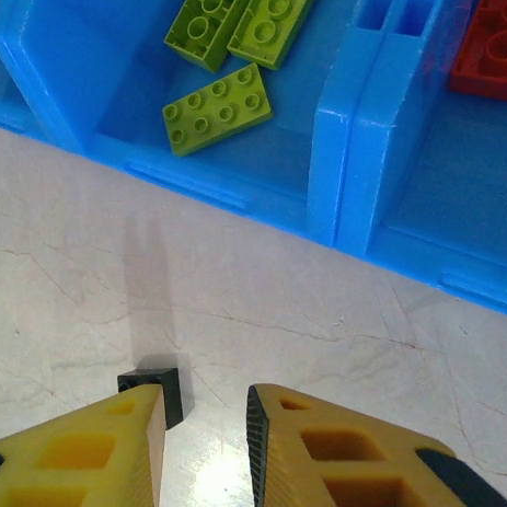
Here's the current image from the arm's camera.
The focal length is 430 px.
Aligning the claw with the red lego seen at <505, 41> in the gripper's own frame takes 13.0 cm right and 7.0 cm up.
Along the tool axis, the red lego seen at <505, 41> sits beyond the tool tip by 13.8 cm.
